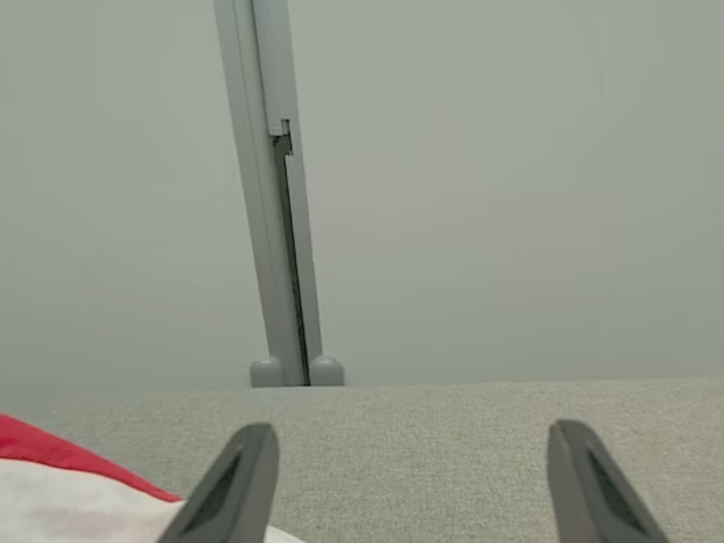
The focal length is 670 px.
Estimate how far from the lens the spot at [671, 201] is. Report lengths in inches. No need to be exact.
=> The spot at [671, 201] sits about 28 inches away.
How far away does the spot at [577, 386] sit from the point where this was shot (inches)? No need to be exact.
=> Estimated at 17 inches.
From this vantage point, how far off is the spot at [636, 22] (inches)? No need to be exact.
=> Its depth is about 26 inches.
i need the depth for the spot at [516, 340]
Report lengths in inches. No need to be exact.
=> I'd estimate 30 inches.
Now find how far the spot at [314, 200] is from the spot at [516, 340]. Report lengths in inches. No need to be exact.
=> Roughly 11 inches.
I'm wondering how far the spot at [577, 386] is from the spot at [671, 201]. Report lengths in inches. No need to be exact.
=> Around 14 inches.
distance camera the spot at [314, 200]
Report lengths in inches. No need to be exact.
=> Its depth is about 29 inches.
